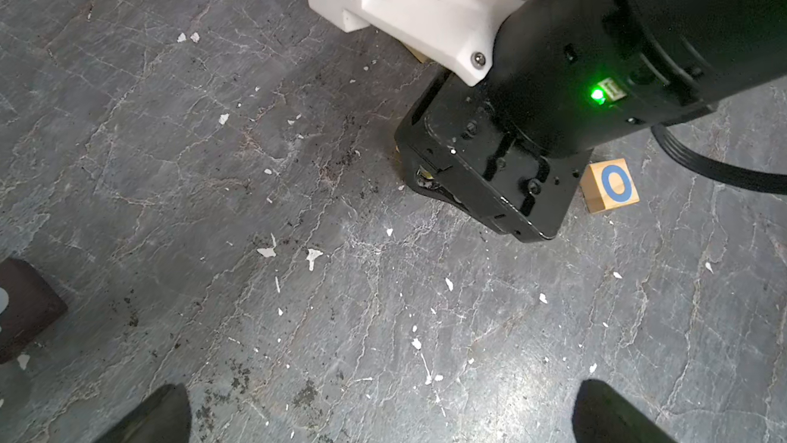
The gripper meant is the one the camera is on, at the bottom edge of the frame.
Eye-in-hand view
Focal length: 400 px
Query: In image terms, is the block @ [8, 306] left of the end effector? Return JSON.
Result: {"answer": true}
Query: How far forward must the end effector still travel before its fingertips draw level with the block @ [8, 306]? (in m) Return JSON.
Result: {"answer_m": 0.066}
